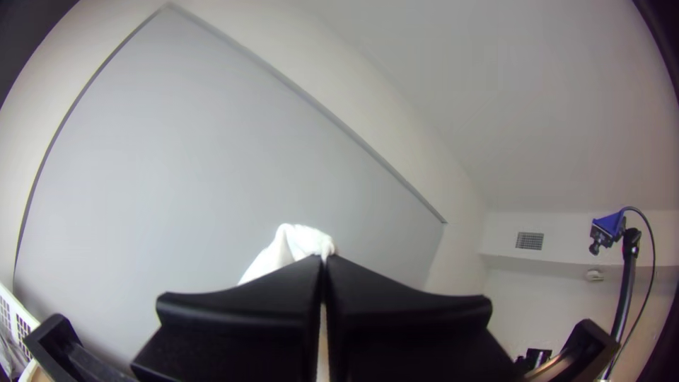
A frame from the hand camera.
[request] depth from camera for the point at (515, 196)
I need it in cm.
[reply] 139.3 cm
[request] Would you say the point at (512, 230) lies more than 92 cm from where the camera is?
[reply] Yes
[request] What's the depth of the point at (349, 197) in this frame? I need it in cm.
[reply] 104.4 cm
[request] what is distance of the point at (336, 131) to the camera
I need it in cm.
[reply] 102.8 cm
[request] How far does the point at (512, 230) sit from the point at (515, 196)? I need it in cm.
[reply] 29.3 cm
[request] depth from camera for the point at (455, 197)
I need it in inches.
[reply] 57.2 in
